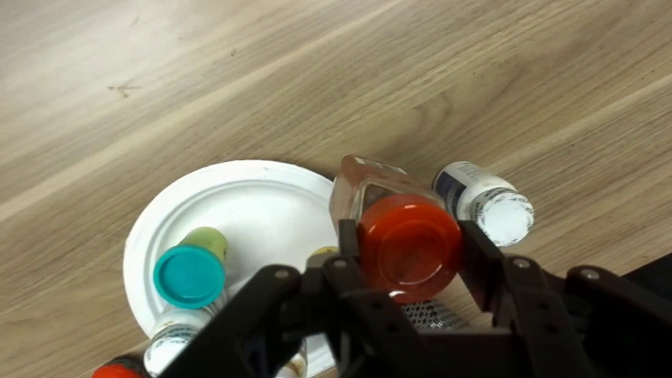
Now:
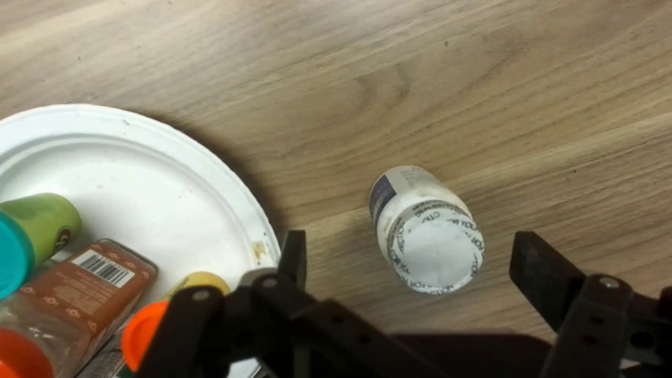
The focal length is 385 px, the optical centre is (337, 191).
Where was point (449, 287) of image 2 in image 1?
[515, 240]
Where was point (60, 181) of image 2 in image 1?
[210, 217]
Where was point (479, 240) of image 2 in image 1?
[529, 208]
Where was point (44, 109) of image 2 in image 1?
[205, 169]
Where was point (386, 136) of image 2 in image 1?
[439, 144]
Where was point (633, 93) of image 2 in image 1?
[606, 85]
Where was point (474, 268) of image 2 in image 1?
[529, 225]
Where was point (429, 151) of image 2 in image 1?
[471, 149]
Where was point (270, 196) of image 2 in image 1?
hidden
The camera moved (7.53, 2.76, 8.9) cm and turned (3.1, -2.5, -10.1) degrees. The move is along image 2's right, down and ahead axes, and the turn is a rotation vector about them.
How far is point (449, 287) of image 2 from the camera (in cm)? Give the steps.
Match in image 1: (515, 240)
Lens distortion: small
Corrected for the turn = (515, 240) rotated by (-3.1, 2.5, 10.1) degrees = (524, 296)
Shift in x = 524 − 449 = 75 px
Pixels from centre = 524 − 337 = 187 px
Depth = (focal length × move right − pixels from centre × move ahead) ÷ shift = (385 × 7.53 − 187 × 8.9) ÷ 75 = (2899.05 − 1664.3) ÷ 75 = 1234.75 ÷ 75 = 16.5 cm
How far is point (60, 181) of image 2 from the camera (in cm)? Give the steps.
Match in image 1: (210, 217)
Lens distortion: small
Corrected for the turn = (210, 217) rotated by (-3.1, 2.5, 10.1) degrees = (224, 216)
Shift in x = 224 − 60 = 164 px
Pixels from centre = 224 − 337 = -113 px
Depth = (focal length × move right − pixels from centre × move ahead) ÷ shift = (385 × 7.53 − (-113) × 8.9) ÷ 164 = (2899.05 − (-1005.7)) ÷ 164 = 3904.75 ÷ 164 = 23.8 cm
